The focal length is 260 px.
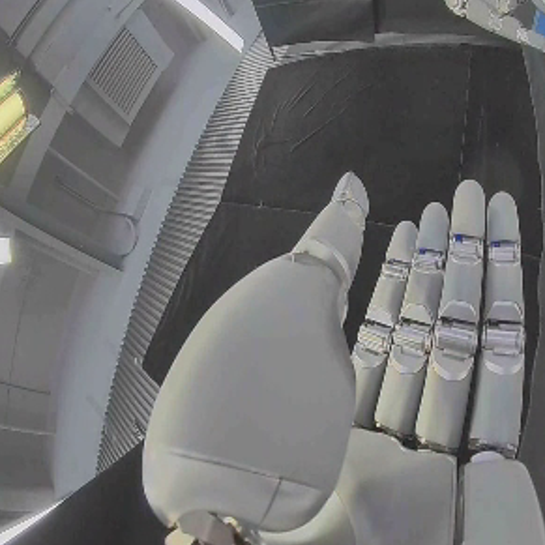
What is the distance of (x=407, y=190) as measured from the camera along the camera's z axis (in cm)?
71.5

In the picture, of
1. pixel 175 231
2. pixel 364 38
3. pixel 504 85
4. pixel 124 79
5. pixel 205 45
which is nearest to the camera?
pixel 504 85

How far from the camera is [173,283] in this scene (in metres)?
1.314

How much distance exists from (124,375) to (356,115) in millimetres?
1672

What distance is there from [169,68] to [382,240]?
255.1cm

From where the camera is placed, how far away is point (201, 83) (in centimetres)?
193.6

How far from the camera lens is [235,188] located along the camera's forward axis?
3.894 feet

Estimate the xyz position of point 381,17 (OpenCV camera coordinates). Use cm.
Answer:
(49.3, -104.7, 96.8)

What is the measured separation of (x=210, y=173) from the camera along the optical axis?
139.4 centimetres

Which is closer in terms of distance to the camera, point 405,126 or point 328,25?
point 405,126

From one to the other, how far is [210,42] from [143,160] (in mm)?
1125

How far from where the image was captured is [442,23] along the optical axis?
831 millimetres

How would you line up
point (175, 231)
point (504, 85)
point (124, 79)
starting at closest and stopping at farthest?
point (504, 85), point (175, 231), point (124, 79)

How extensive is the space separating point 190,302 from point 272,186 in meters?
0.547

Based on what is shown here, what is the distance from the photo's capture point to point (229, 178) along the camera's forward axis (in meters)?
1.239

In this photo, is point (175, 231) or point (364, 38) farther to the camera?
point (175, 231)

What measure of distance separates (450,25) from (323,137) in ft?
2.763

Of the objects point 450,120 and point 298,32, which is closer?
point 450,120

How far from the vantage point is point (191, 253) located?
4.182 feet

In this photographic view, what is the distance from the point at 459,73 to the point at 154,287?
1719mm

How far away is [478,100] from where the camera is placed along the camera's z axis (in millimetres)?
638

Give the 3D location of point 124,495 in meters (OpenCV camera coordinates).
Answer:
(-0.618, 0.680, 0.786)

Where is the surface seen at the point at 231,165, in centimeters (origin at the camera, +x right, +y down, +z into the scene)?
(-21.8, -43.2, 126.2)
